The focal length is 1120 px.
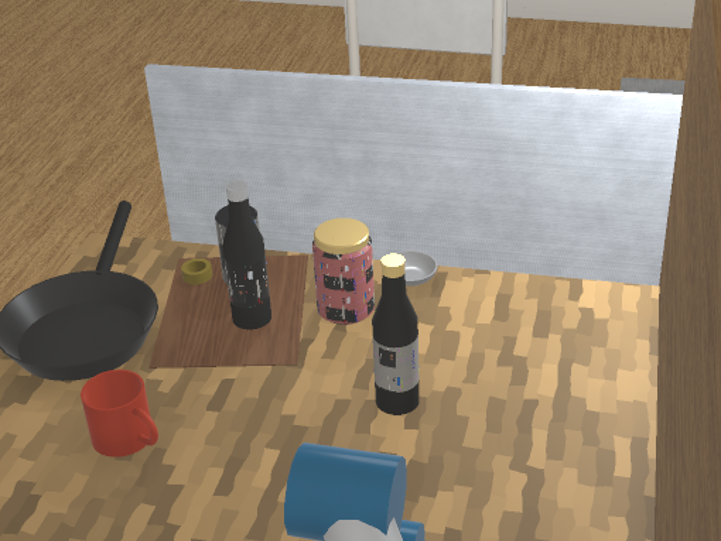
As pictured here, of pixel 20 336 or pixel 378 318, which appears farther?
pixel 20 336

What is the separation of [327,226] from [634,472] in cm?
56.1

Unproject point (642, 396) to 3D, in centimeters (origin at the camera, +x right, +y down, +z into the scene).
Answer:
(38.3, 17.1, 152.2)

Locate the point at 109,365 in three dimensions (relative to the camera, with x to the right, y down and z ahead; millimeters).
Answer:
(-357, 135, 1597)

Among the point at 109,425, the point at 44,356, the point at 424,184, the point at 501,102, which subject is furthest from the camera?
the point at 424,184

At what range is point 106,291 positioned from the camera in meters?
1.752

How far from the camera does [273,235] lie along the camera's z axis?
2.265 meters

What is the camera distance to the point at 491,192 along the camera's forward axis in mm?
2095

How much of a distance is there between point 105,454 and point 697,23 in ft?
3.069

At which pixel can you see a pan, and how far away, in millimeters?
[79,318], 1720 millimeters

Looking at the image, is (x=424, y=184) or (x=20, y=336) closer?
(x=20, y=336)

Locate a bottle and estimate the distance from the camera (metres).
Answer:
(245, 263), 1.616 metres

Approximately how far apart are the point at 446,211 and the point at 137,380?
843 mm

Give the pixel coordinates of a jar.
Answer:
(344,270)

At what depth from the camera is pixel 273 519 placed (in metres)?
1.364

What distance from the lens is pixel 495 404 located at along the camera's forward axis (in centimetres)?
152.0

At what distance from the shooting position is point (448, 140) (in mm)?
2054

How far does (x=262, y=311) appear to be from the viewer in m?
1.672

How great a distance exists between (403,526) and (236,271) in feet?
1.916

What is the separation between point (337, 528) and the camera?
978mm
